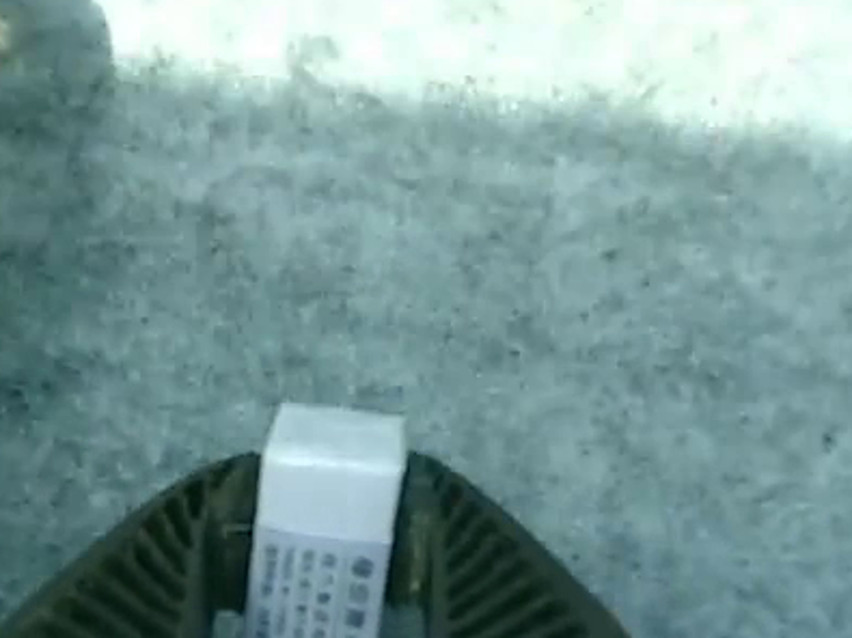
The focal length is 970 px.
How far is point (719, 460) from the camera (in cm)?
14.2
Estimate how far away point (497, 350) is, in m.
0.142
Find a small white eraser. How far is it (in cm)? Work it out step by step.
Position in the image: (311, 611)
Endpoints: (246, 606), (378, 625)
Size in pixels = √((378 − 246)² + (625 − 606)²) = 133 px
Real size ≈ 1.6 cm
Distance = focal length × real size / size in pixels = 970 × 1.6 / 133 = 11.7 cm
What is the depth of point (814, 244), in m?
0.136
